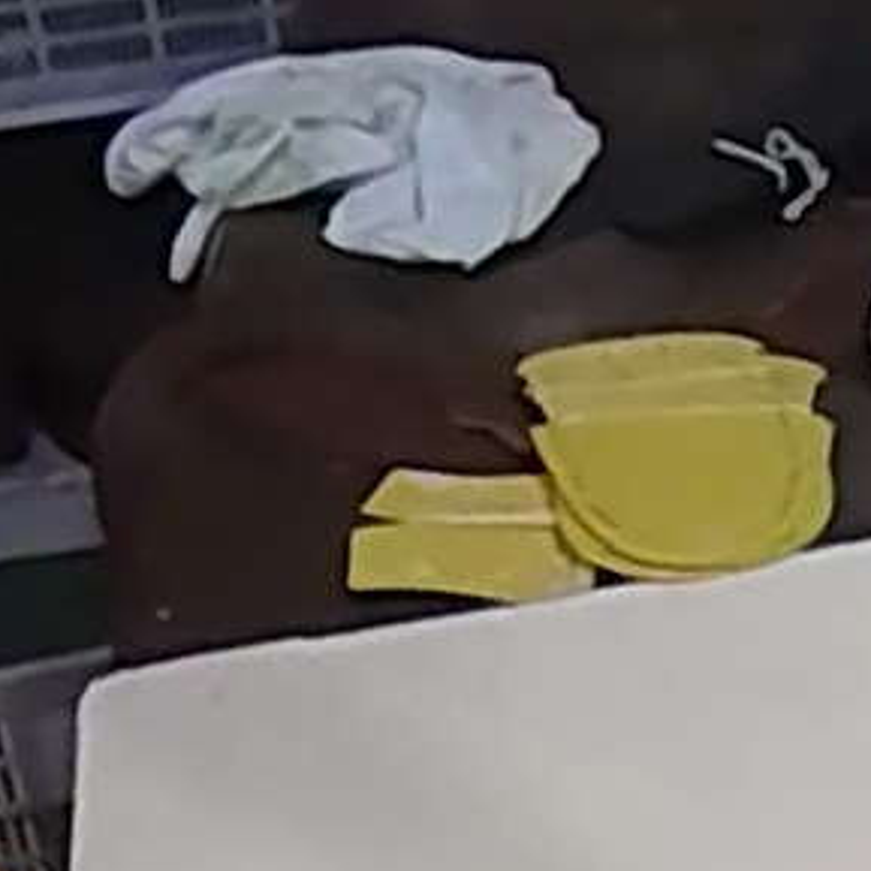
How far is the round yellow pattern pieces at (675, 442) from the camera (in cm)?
75.6
